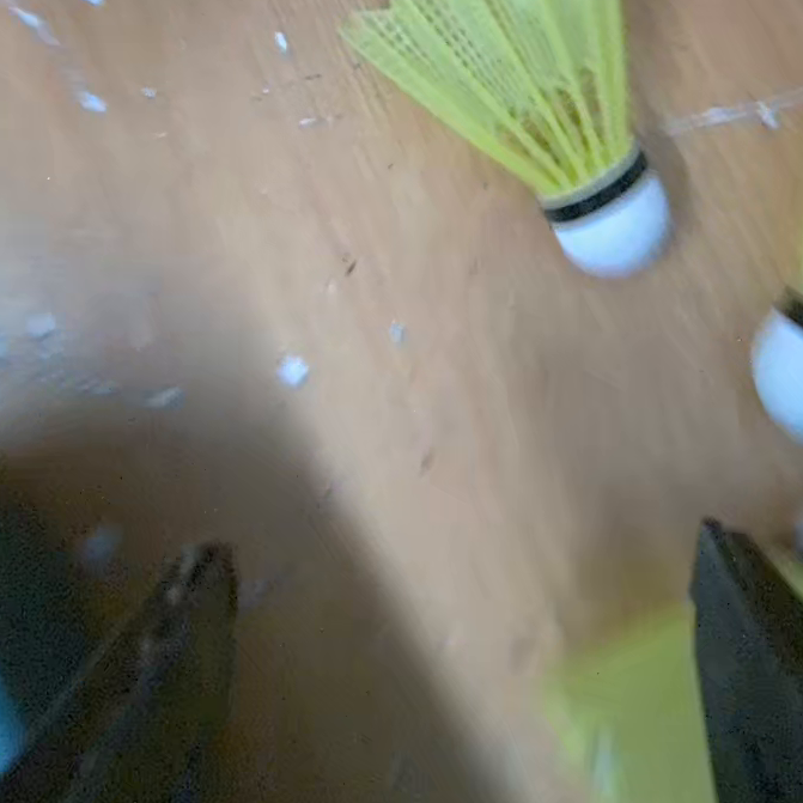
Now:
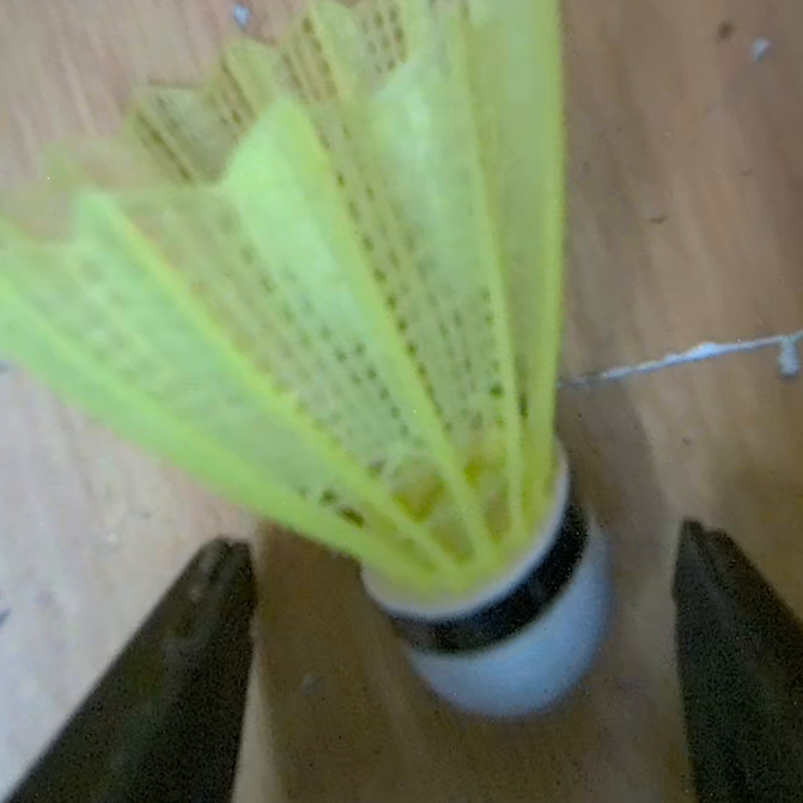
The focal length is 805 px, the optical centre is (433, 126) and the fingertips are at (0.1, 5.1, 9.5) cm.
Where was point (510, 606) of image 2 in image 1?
[603, 194]
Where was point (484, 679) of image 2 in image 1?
[590, 242]
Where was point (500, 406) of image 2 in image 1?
[597, 70]
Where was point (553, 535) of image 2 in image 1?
[629, 164]
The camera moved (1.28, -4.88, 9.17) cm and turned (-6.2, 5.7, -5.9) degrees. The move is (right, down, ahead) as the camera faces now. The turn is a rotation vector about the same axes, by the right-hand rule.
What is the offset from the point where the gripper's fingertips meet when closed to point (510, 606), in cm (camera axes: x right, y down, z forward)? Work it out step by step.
Same point in image 1: (603, 194)
Lens distortion: small
Without the rotation = (603, 194) rotated by (6.2, -5.7, 5.9) degrees = (517, 119)
Shift in y = 119 − 606 = -487 px
Pixels from centre = 119 − 126 = -7 px
Depth = (focal length × move down − pixels from centre × move ahead) ÷ shift = (805 × (-4.88) − (-7) × 9.17) ÷ (-487) = (-3928.4 − (-64.19)) ÷ (-487) = -3864.21 ÷ (-487) = 7.9 cm
Right of the camera ≈ 0.8 cm
Down from the camera ≈ 4.4 cm
Offset = (right, down, depth) − fingertips = (0.8, 4.4, 7.9) − (0.1, 5.1, 9.5) = (0.7, -0.7, -1.6) cm
Between the fingers? maybe
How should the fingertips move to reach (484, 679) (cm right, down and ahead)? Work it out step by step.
Same point in image 1: (590, 242)
Lens distortion: small
Without the rotation = (590, 242) rotated by (6.2, -5.7, 5.9) degrees = (499, 164)
Shift in y = 164 − 679 = -515 px
Pixels from centre = 164 − 126 = 38 px
Depth = (focal length × move down − pixels from centre × move ahead) ÷ shift = (805 × (-4.88) − 38 × 9.17) ÷ (-515) = (-3928.4 − 348.46) ÷ (-515) = -4276.86 ÷ (-515) = 8.3 cm
Right of the camera ≈ 0.5 cm
Down from the camera ≈ 5.3 cm
Offset = (right, down, depth) − fingertips = (0.5, 5.3, 8.3) − (0.1, 5.1, 9.5) = (0.4, 0.2, -1.2) cm
Between the fingers? yes
